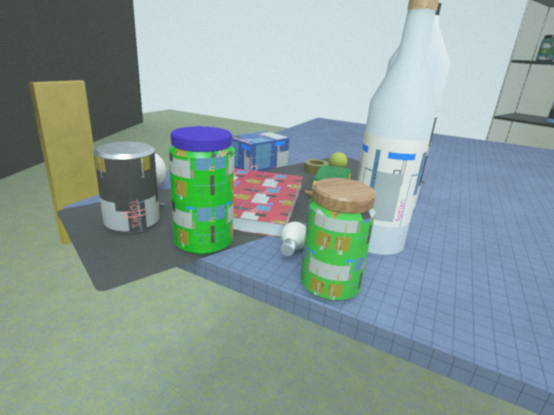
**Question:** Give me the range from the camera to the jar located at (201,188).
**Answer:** 0.381 m

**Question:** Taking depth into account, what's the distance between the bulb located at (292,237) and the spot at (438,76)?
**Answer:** 0.321 m

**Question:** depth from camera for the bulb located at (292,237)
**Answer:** 0.423 m

